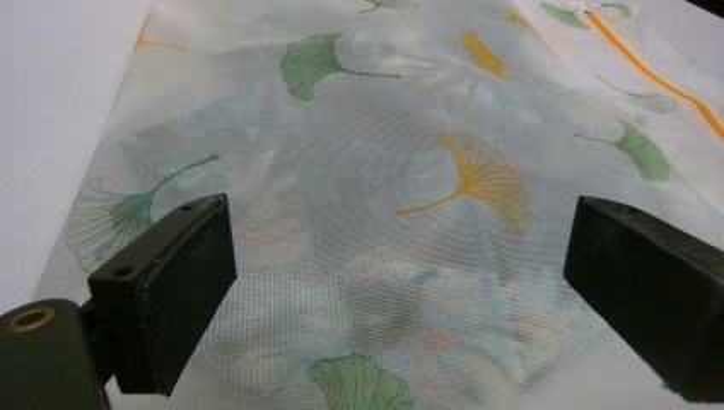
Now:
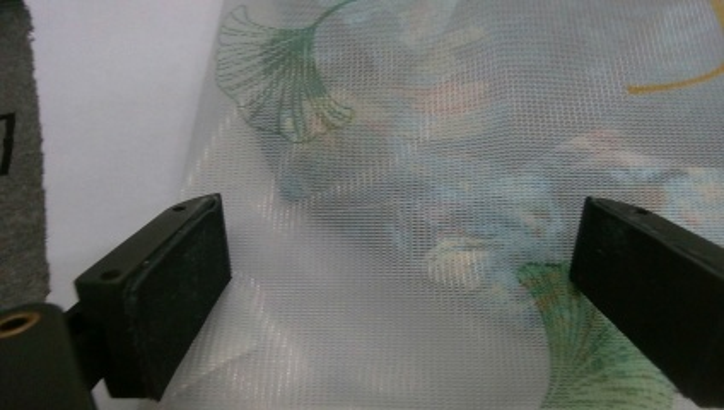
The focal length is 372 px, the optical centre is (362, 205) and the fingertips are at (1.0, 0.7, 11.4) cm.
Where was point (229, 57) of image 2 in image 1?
[80, 219]
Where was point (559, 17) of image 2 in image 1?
[344, 167]
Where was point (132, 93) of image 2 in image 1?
out of view
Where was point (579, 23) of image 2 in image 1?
[359, 169]
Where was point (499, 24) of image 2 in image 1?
[305, 174]
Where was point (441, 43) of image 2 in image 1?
[264, 191]
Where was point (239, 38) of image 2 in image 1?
[91, 203]
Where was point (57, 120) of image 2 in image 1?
out of view
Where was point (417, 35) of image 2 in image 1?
[244, 187]
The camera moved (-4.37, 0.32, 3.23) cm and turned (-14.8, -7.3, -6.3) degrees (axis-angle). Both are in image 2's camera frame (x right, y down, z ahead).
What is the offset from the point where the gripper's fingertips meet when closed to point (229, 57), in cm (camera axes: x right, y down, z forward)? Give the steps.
Match in image 1: (80, 219)
Lens distortion: small
With the camera's turn undone = (80, 219) rotated by (14.8, 7.3, 6.3) degrees = (146, 97)
Shift in x = 146 - 229 = -83 px
Pixels from centre = 146 - 362 = -216 px
Depth = (focal length * move right - pixels from centre * move ahead) / shift = (372 * (-4.37) - (-216) * 3.23) / (-83) = (-1625.64 - (-697.68)) / (-83) = -927.96 / (-83) = 11.2 cm
Right of the camera = (x - centre x) * depth / focal length = (229 - 362) * 11.2 / 372 = -4.0 cm
Down from the camera = (y - centre y) * depth / focal length = (57 - 205) * 11.2 / 372 = -4.5 cm
From the fingertips = (right, down, depth) - fingertips = (-4.0, -4.5, 11.2) - (1.0, 0.7, 11.4) = (-5.0, -5.2, -0.2) cm
Would the fingertips close on that exact spot? no
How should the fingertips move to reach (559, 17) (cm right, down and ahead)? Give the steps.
Match in image 1: (344, 167)
Lens distortion: small
With the camera's turn undone = (344, 167) rotated by (14.8, 7.3, 6.3) degrees = (402, 66)
Shift in x = 402 - 559 = -157 px
Pixels from centre = 402 - 362 = 40 px
Depth = (focal length * move right - pixels from centre * move ahead) / shift = (372 * (-4.37) - 40 * 3.23) / (-157) = (-1625.64 - 129.2) / (-157) = -1754.84 / (-157) = 11.2 cm
Right of the camera = (x - centre x) * depth / focal length = (559 - 362) * 11.2 / 372 = 5.9 cm
Down from the camera = (y - centre y) * depth / focal length = (17 - 205) * 11.2 / 372 = -5.7 cm
From the fingertips = (right, down, depth) - fingertips = (5.9, -5.7, 11.2) - (1.0, 0.7, 11.4) = (4.9, -6.4, -0.2) cm
Would the fingertips close on that exact spot? no
